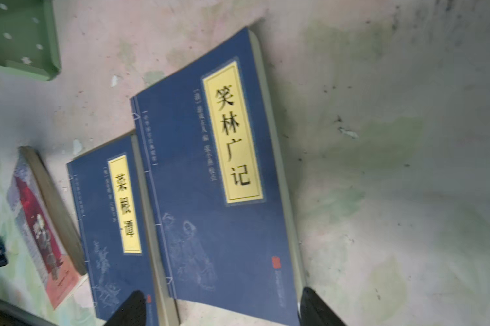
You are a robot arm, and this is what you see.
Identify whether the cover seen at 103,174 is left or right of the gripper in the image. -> left
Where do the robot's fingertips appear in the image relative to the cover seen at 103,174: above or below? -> below
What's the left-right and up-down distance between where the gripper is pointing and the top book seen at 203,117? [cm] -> 0.9cm left and 4.6cm up
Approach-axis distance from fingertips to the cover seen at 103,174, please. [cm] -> 15.5cm
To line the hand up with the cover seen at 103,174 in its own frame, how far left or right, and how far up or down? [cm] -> 12.3cm left and 2.1cm down
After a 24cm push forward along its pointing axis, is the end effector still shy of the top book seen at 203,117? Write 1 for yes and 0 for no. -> 0
